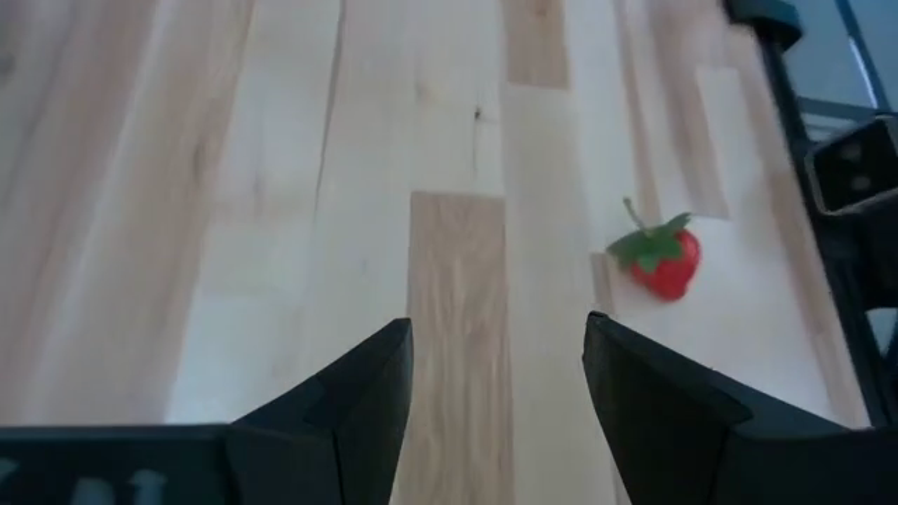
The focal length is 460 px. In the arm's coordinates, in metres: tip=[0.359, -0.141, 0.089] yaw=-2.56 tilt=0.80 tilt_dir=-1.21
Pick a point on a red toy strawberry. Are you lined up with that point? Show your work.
Red toy strawberry: at (660, 251)
Where the gripper would land, going straight down: (431, 391)
Gap right in the picture ≈ 0.098 m
Gap up in the picture ≈ 0.059 m
Picture right, in the arm's axes = (cos(yaw), sin(yaw)) = (cos(-2.56), sin(-2.56)) = (-0.836, -0.549)
Picture up, in the arm's axes = (-sin(yaw), cos(yaw)) = (0.549, -0.836)
Move = gap right * picture right + gap up * picture up = 0.098 * (-0.836, -0.549) + 0.059 * (0.549, -0.836) = (-0.050, -0.103) m
Target = tip + move = (0.359, -0.141) + (-0.050, -0.103) = (0.309, -0.244) m
Distance to move = sqrt((-0.050)^2 + (-0.103)^2) = 0.114 m
Lined up (within 0.02 m)? 0.114 >= 0.02, so no
